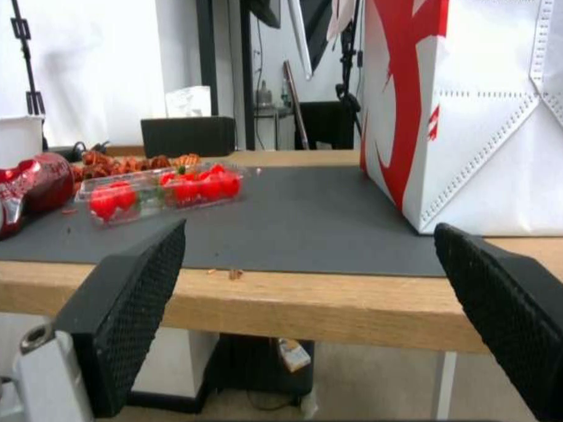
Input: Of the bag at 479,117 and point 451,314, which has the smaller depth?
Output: point 451,314
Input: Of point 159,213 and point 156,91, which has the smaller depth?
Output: point 159,213
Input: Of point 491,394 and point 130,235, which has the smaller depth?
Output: point 130,235
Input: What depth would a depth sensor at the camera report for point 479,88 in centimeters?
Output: 25.3
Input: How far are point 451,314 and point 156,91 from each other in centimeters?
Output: 88.4
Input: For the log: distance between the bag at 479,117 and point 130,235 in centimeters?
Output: 34.9
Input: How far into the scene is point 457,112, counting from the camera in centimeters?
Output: 25.7
